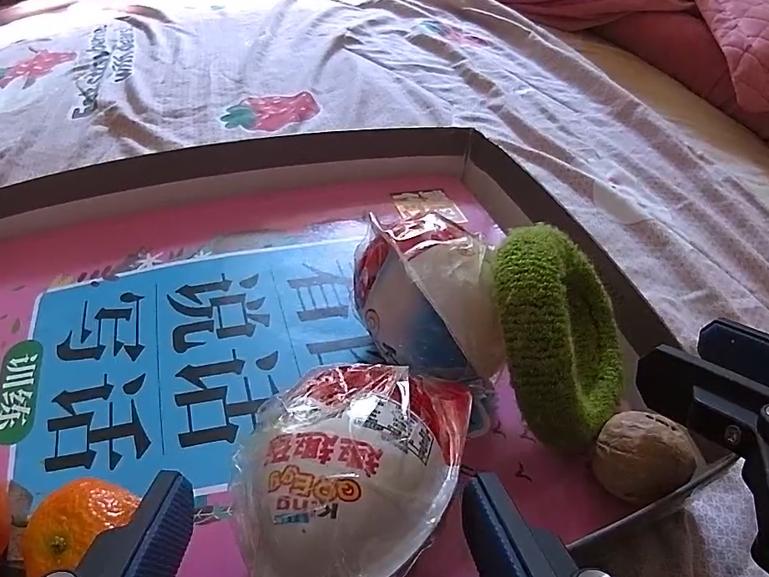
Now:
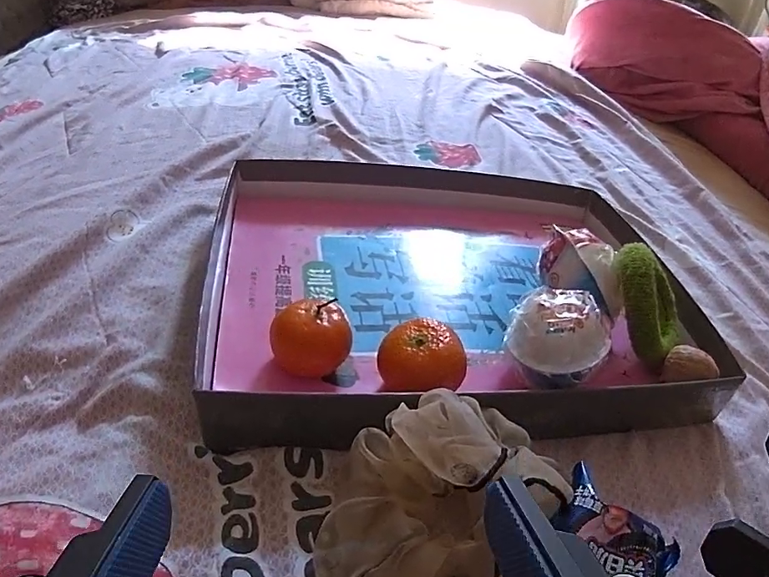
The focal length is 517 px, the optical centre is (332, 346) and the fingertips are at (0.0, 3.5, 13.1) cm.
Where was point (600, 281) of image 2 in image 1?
[454, 321]
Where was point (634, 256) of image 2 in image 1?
[521, 262]
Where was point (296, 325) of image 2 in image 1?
out of view
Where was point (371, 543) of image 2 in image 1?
out of view
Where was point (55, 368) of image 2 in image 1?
out of view
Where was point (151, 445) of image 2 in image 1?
out of view
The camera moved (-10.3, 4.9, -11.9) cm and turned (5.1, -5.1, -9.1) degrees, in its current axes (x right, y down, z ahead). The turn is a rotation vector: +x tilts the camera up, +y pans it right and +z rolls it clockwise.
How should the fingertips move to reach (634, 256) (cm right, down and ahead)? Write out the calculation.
Same point in image 1: (521, 262)
Lens distortion: too large to triangulate
Depth by eye ≈ 25.6 cm
Right of the camera ≈ 17.2 cm
Down from the camera ≈ -5.1 cm
Offset = (right, down, depth) − fingertips = (17.2, -5.1, 25.6) − (0.0, 3.5, 13.1) = (17.2, -8.6, 12.5) cm
Would the fingertips close on that exact spot? no
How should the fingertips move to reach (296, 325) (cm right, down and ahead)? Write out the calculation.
Same point in image 1: out of view, so can't triangulate
Depth by eye ≈ 23.3 cm
Right of the camera = (x − centre x) × depth ÷ focal length = (296 − 332) × 23.3 ÷ 517 = -1.6 cm
Down from the camera = (y − centre y) × depth ÷ focal length = (325 − 346) × 23.3 ÷ 517 = -0.9 cm
Offset = (right, down, depth) − fingertips = (-1.6, -0.9, 23.3) − (0.0, 3.5, 13.1) = (-1.6, -4.4, 10.2) cm
Would the fingertips close on that exact spot? no
